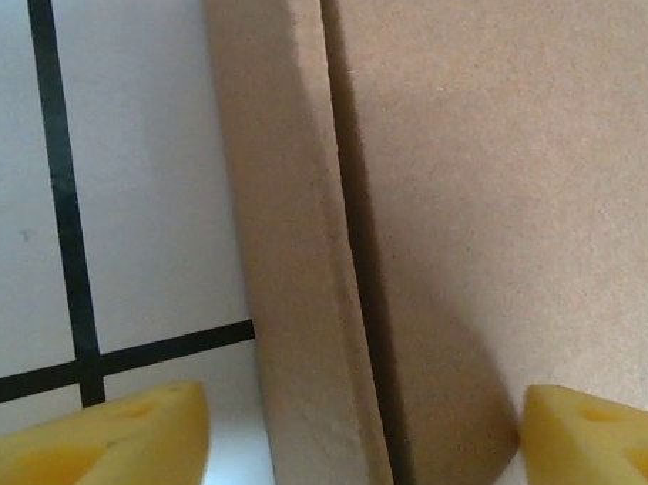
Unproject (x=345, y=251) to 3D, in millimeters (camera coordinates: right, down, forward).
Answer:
(3, 1, 84)

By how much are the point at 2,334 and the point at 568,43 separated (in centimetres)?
11.9

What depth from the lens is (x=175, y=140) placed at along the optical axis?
112 millimetres

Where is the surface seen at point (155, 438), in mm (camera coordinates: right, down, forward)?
(-22, 25, 76)

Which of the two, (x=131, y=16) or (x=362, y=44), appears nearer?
(x=362, y=44)

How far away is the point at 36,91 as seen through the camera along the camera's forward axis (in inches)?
3.95

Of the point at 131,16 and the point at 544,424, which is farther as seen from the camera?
the point at 131,16

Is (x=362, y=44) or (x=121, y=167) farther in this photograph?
(x=121, y=167)

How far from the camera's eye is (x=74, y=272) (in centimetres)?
10.2

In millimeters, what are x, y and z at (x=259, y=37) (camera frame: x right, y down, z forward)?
(-11, -35, 94)

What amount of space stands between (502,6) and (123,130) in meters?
0.076

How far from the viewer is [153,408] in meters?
0.084

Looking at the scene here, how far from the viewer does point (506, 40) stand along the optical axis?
0.102 meters

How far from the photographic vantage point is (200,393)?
0.093 m

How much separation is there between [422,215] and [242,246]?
4.2 cm

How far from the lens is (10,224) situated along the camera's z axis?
98 millimetres

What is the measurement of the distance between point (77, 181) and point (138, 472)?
55 millimetres

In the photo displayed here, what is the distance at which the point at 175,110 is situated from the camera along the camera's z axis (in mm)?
113

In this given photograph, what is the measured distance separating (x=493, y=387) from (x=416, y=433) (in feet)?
0.057

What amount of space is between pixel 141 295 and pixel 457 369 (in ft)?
0.194

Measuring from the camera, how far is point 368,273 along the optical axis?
0.276 feet
